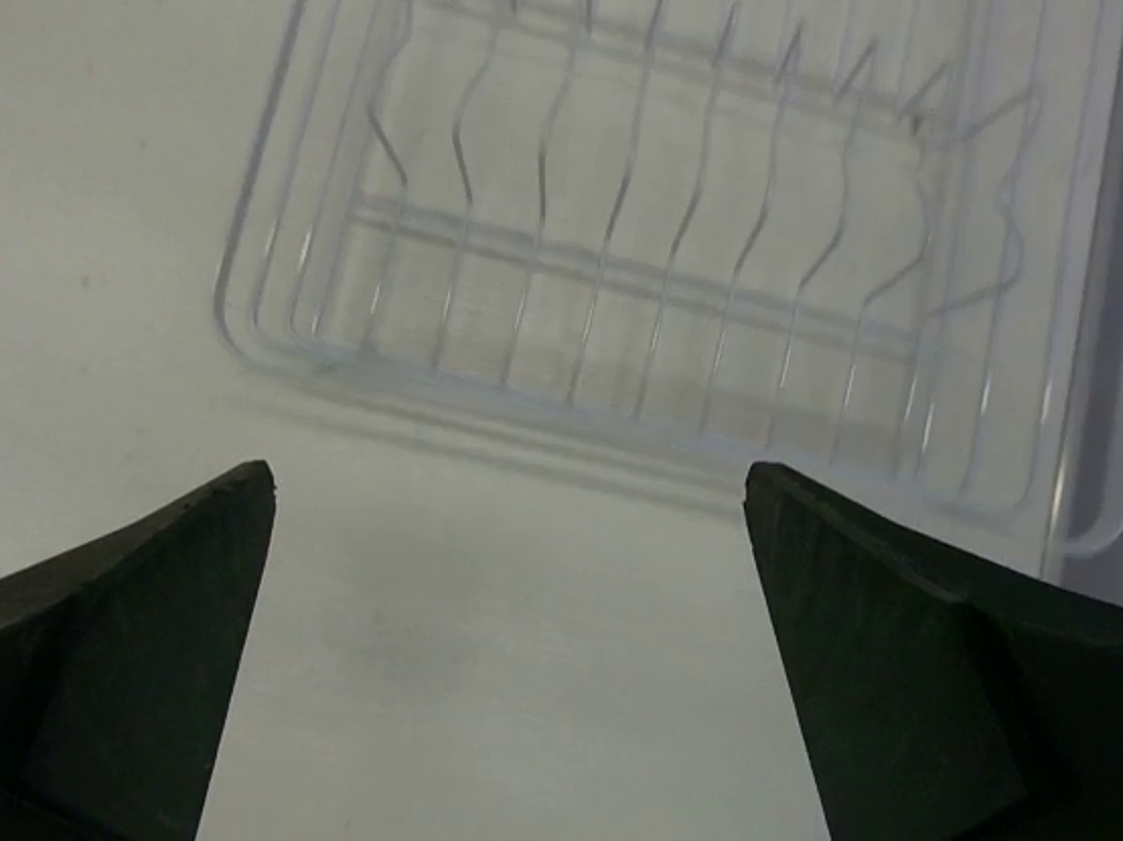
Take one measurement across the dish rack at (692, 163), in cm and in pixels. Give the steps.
Real size: about 40.4 cm
Edges: (277, 78), (1099, 201)
Apparent size = sqrt((1099 - 277)^2 + (201 - 78)^2) = 831 px
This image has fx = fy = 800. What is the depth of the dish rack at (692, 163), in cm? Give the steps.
Distance from the camera = focal length * real size / apparent size = 800 * 40.4 / 831 = 38.9 cm
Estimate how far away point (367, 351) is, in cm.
34.8
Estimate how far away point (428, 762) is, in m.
0.335
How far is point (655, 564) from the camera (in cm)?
35.4
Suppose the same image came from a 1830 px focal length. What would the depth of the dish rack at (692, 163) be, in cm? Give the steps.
Distance from the camera = focal length * real size / apparent size = 1830 * 40.4 / 831 = 89.0 cm
